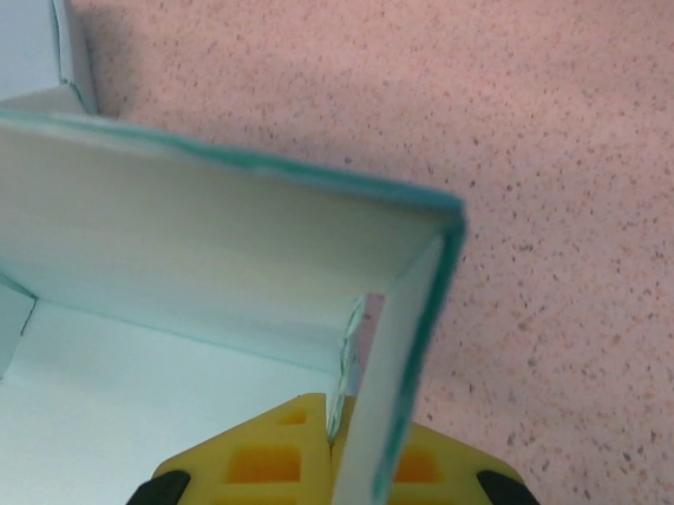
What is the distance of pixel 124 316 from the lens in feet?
0.65

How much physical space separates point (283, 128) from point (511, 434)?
0.20 metres

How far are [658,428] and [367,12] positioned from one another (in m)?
0.31

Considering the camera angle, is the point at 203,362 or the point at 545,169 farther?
the point at 545,169

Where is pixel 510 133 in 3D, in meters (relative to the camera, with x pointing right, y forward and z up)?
(0.105, 0.282, 0.072)

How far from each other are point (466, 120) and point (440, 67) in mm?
49

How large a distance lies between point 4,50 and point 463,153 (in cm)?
26.8

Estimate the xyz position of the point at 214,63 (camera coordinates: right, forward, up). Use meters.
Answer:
(-0.083, 0.309, 0.129)

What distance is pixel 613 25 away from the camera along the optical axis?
332 mm

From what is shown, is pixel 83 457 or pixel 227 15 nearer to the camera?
pixel 83 457

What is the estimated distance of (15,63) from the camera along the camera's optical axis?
24.7 cm

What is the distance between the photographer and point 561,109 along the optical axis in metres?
0.29

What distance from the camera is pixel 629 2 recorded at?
1.129ft

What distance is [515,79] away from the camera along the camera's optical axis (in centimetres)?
30.4

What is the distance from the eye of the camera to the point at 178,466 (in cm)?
6.5

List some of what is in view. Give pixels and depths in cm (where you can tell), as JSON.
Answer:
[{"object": "paper box", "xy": [181, 234]}, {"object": "closed box", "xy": [15, 39], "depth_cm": 25.6}]

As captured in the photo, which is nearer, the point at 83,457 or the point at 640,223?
the point at 83,457

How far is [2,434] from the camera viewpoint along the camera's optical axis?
189 millimetres
